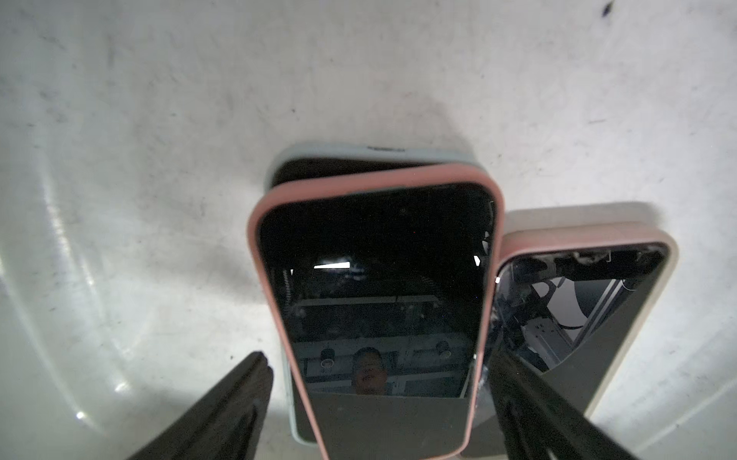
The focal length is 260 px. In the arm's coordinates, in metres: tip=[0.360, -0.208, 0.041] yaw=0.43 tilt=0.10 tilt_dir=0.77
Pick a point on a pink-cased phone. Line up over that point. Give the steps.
Pink-cased phone: pixel (351, 186)
Where the gripper would land: (372, 362)
Gap right in the picture ≈ -0.005 m
Gap up in the picture ≈ 0.066 m
Picture right, in the arm's axes = (cos(yaw), sin(yaw)) = (cos(0.43), sin(0.43)) = (0.909, 0.417)
Picture up, in the arm's axes = (-sin(yaw), cos(yaw)) = (-0.417, 0.909)
Move = gap right * picture right + gap up * picture up = -0.005 * (0.909, 0.417) + 0.066 * (-0.417, 0.909) = (-0.032, 0.058) m
Goal = tip + move = (0.360, -0.208) + (-0.032, 0.058) = (0.328, -0.150) m
Distance to move = sqrt((-0.032)^2 + 0.058^2) = 0.066 m
Lined up before moving (within 0.02 m)? 0.066 >= 0.02, so no
